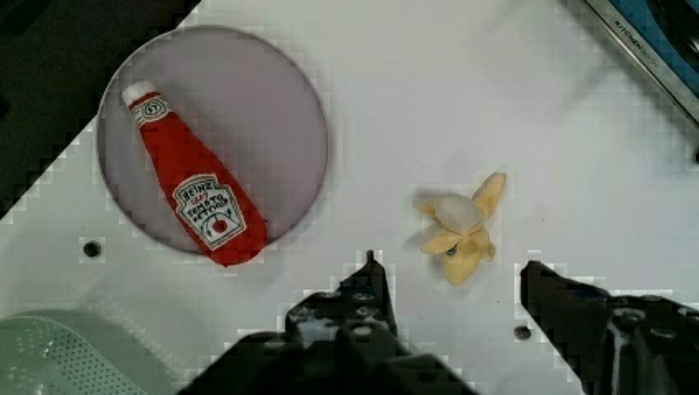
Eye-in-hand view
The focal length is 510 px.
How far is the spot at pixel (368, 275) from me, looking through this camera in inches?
The spot at pixel (368, 275) sits about 5.8 inches away.
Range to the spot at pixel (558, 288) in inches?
Its depth is about 6.1 inches.
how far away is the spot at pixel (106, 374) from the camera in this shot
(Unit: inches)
About 18.8 inches.
